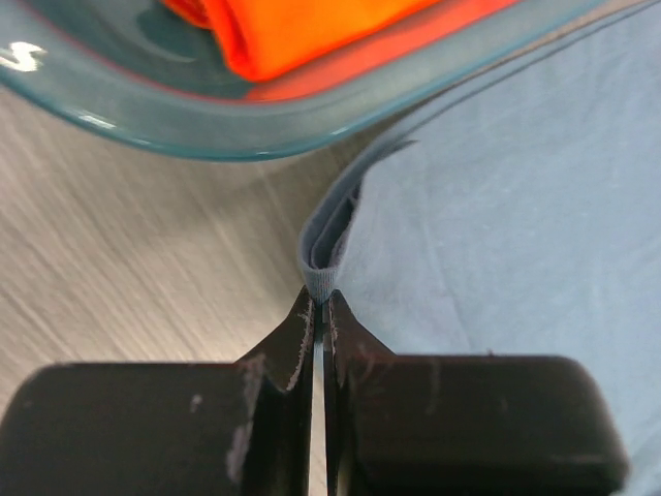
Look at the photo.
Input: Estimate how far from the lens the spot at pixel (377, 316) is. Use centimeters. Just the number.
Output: 23
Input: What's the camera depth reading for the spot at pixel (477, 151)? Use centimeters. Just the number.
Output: 24
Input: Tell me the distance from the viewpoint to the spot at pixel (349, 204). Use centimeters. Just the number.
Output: 20
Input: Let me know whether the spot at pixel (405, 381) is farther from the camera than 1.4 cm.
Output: yes
